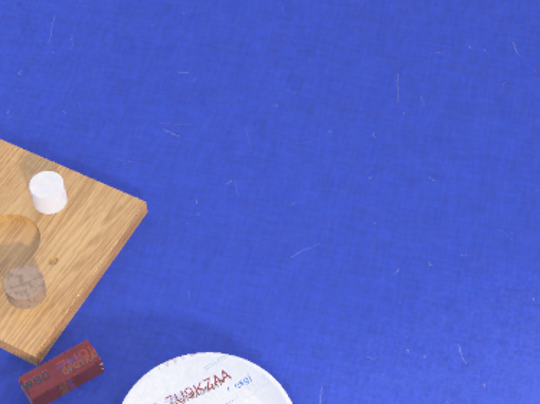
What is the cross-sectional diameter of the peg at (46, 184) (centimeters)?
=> 2.7 cm
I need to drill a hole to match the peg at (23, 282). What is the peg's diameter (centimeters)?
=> 3.0 cm
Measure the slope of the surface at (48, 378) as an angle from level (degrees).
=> 1°
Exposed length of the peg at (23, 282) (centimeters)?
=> 1.4 cm
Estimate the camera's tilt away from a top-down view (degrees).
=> 37°
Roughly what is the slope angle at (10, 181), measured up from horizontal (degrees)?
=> 0°
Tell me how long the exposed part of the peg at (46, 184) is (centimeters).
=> 2.1 cm
